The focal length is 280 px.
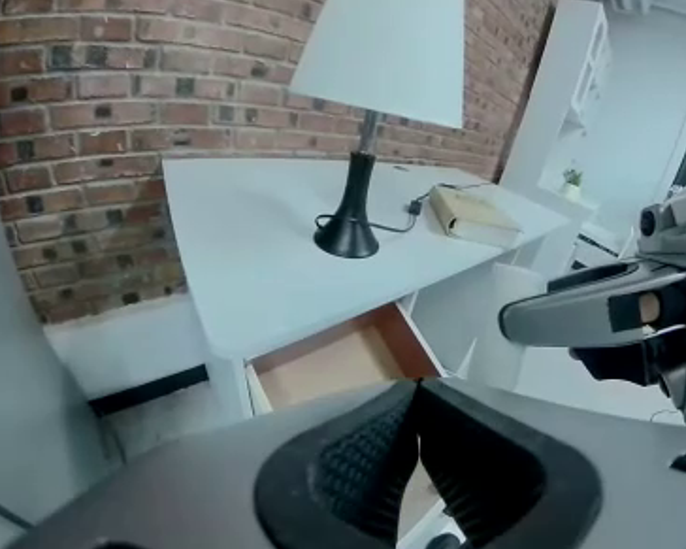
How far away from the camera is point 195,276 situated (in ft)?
1.023

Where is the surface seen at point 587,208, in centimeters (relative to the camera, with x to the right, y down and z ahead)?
(134.1, -35.3, 118.6)

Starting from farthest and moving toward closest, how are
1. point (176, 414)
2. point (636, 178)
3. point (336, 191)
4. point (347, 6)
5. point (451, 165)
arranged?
point (636, 178)
point (451, 165)
point (176, 414)
point (336, 191)
point (347, 6)

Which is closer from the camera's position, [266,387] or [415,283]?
[415,283]

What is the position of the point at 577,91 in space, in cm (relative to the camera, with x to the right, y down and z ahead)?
(130.2, -105.6, 107.5)

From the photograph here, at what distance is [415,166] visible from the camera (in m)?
1.080

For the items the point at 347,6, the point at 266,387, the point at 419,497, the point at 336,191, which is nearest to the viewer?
the point at 347,6

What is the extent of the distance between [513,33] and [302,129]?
4.128ft

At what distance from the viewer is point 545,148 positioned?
4.211ft

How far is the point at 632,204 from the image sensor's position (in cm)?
164.7

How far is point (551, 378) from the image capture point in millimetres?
1126

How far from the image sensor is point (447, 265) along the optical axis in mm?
422

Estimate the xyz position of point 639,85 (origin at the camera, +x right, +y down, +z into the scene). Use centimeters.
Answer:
(247.2, -162.3, 128.3)

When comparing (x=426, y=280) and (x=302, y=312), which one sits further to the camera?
(x=426, y=280)

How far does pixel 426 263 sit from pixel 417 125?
0.841m

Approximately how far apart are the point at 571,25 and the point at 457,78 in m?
1.773

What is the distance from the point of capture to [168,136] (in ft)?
1.950

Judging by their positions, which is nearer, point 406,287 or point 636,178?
point 406,287

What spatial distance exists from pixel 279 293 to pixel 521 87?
6.044 ft

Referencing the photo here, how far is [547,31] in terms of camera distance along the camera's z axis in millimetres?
1088

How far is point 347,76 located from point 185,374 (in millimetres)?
1015

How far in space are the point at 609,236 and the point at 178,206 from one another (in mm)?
2007

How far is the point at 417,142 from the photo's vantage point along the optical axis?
3.478ft
